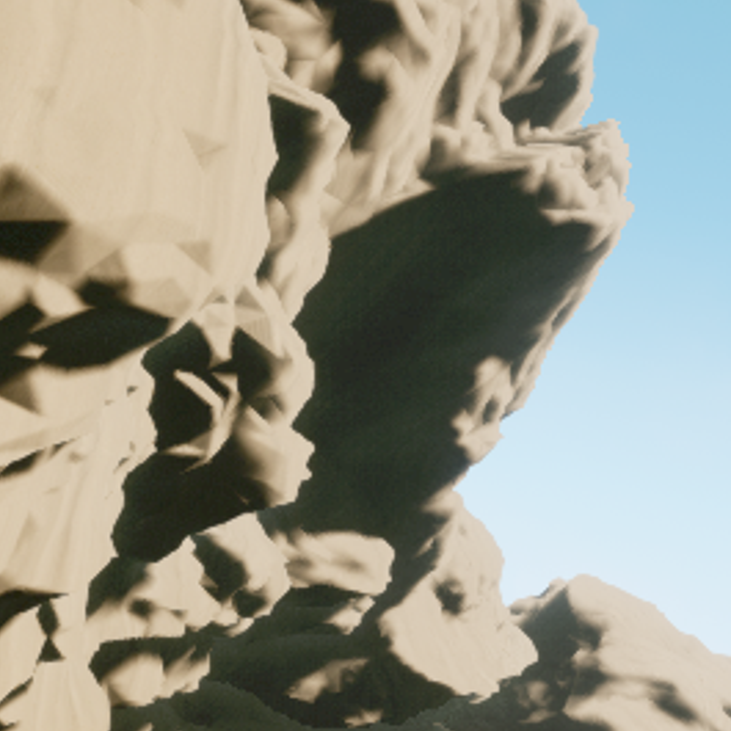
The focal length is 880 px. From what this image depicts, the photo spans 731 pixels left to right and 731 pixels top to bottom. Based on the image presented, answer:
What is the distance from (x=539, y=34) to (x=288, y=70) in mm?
15978

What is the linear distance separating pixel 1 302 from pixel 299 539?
29.5 metres

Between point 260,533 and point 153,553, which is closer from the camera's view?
point 153,553

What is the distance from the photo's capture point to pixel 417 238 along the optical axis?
118 feet

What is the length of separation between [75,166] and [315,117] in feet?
38.3

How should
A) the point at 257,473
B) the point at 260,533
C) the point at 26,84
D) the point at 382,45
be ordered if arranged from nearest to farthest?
the point at 26,84 < the point at 257,473 < the point at 382,45 < the point at 260,533

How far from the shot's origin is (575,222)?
124 ft

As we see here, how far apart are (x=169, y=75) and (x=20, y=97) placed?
3040mm

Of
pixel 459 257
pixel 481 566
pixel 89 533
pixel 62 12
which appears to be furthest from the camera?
pixel 481 566

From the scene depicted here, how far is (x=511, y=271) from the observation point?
39035mm

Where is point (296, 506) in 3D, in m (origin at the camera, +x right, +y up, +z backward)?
(-2.54, -5.90, -38.69)

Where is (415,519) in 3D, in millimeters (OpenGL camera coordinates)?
(2853, -7708, -44852)

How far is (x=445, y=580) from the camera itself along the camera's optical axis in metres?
52.4

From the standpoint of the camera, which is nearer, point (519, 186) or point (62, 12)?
point (62, 12)

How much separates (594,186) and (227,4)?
28.9 meters

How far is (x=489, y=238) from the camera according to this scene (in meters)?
37.0

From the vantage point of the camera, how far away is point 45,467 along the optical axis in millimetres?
11626

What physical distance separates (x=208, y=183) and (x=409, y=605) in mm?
39219

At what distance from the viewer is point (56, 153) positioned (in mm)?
9888

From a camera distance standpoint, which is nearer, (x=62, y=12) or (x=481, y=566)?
(x=62, y=12)

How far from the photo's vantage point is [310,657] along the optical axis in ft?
153

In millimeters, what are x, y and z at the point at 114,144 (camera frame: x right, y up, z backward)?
(-2671, 2483, -10498)

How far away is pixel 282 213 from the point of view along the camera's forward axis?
22.9 metres
